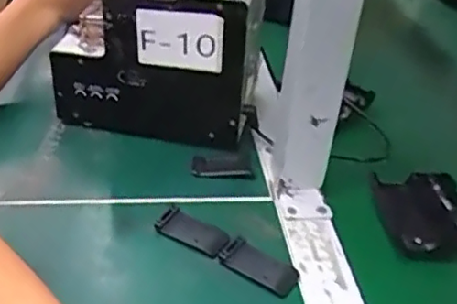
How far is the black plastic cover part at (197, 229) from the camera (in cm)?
48.6
